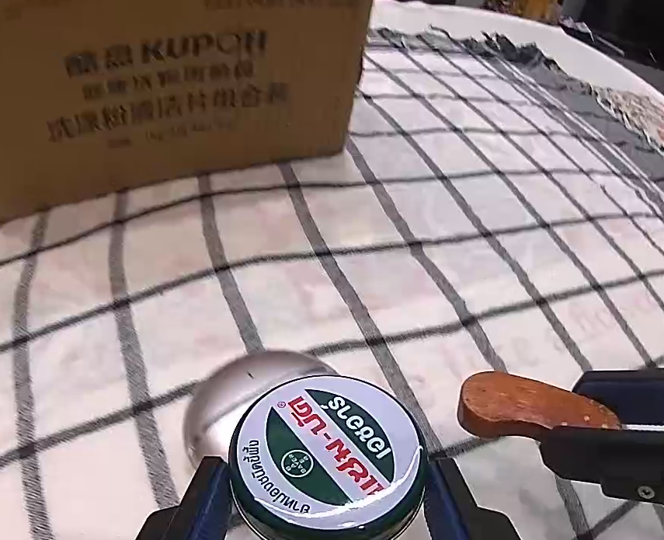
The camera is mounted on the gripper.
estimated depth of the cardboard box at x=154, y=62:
0.213 m
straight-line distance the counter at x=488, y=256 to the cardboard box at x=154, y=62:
0.209 m
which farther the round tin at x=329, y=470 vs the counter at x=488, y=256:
the counter
